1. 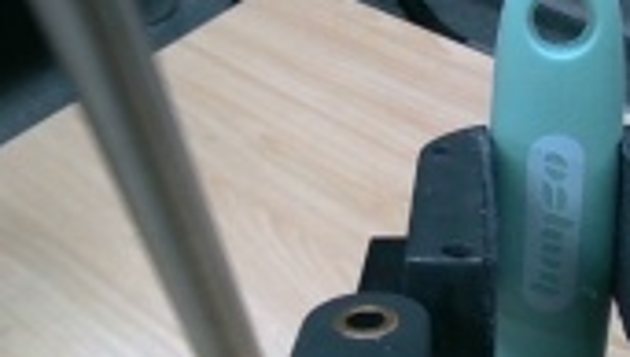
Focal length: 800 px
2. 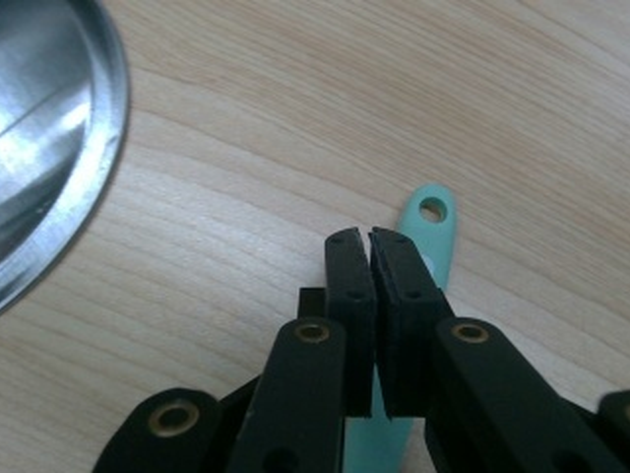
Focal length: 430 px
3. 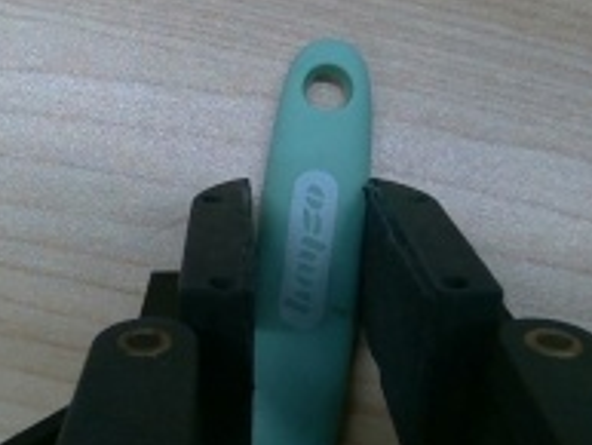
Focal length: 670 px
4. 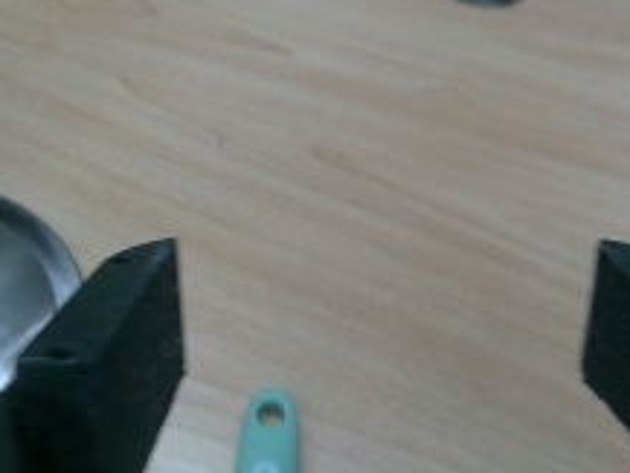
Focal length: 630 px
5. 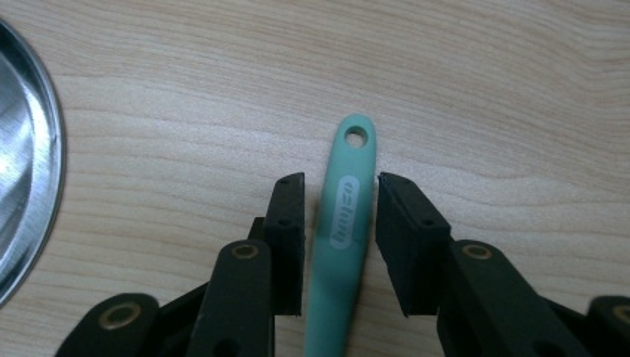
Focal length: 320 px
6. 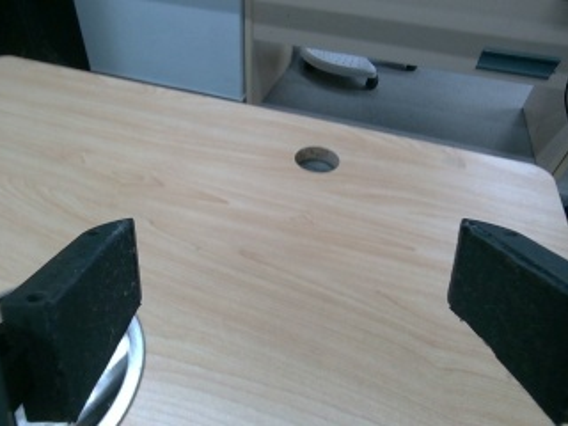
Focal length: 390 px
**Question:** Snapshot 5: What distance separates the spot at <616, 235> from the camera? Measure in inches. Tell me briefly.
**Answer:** Approximately 4.4 inches.

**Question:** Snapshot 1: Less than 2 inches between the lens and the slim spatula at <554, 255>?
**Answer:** no

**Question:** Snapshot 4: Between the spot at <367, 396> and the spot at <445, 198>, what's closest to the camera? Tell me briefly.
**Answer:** Should be the spot at <367, 396>.

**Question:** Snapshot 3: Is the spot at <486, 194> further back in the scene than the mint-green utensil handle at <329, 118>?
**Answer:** yes

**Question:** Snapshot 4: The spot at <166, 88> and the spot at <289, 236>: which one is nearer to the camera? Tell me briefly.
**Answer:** The spot at <289, 236> is nearer the lens.

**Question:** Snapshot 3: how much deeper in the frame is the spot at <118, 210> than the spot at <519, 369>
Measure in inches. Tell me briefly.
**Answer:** Depth difference is 1.8 inches.

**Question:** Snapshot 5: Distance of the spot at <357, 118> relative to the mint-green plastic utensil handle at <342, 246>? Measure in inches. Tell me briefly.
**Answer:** Close to 1.9 inches.

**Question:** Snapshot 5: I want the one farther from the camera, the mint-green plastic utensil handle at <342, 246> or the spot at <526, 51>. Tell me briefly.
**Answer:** The spot at <526, 51>, it's more distant.

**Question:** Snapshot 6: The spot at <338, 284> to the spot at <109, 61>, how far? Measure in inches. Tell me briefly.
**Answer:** Around 65.6 inches, point to point.

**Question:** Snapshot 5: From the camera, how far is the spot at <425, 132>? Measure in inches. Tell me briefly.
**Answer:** Close to 4.7 inches.

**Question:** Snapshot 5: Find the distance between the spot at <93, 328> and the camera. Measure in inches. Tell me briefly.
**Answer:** 2.1 inches or so.

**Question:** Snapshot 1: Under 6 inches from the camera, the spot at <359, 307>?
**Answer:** yes

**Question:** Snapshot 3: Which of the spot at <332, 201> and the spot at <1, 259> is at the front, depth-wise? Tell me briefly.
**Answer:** Going with the spot at <332, 201>.

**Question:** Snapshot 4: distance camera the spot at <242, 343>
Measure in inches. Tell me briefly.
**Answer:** About 7.7 inches from the camera.

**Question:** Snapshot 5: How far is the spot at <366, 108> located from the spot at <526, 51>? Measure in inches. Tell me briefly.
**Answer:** Around 2.5 inches, point to point.

